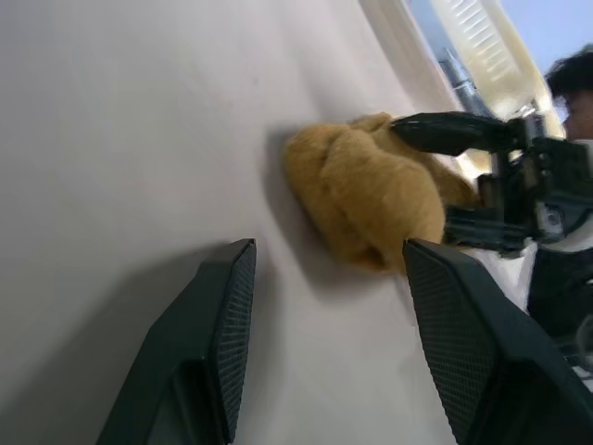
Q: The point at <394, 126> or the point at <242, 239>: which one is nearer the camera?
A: the point at <242, 239>
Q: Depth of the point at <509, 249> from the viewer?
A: 18.4 centimeters
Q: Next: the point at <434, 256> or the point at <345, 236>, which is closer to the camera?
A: the point at <434, 256>
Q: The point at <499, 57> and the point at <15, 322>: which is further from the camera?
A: the point at <499, 57>
